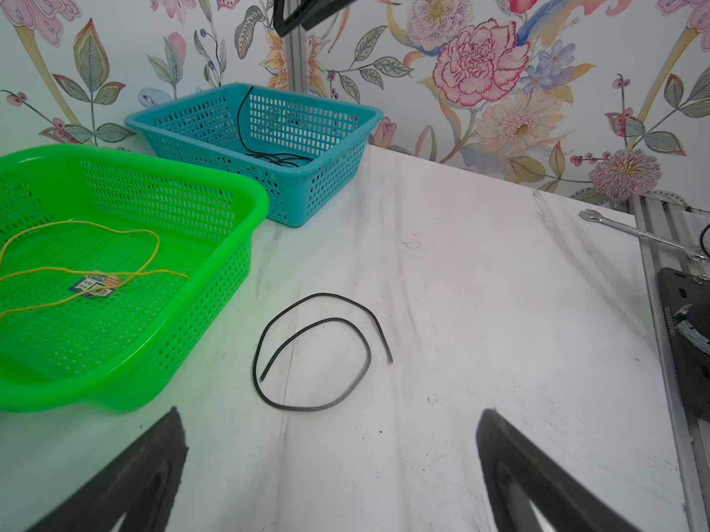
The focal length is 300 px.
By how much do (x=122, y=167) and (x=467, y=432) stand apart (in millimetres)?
476

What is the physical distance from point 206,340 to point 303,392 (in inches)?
4.47

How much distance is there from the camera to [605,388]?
297 mm

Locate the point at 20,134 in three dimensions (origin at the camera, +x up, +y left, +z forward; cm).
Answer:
(16.2, 44.0, 35.3)

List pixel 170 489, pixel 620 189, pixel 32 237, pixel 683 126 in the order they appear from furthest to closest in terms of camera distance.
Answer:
pixel 620 189 > pixel 683 126 > pixel 32 237 > pixel 170 489

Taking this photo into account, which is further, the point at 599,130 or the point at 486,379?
the point at 599,130

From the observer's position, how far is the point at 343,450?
239 mm

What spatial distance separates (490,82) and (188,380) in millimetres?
660

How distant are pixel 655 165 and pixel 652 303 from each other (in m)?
0.29

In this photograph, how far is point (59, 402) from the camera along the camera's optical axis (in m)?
0.15

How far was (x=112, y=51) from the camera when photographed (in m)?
0.41

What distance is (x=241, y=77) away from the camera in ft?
2.03

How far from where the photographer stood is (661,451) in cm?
26.3

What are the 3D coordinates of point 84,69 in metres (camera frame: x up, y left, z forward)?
(0.261, 0.386, 0.388)

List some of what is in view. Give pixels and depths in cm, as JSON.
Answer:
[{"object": "wrench", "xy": [642, 235], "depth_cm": 46.7}]

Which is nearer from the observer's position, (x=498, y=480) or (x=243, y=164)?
(x=498, y=480)

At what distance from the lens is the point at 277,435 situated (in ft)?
0.79

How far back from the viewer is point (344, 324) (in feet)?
1.06
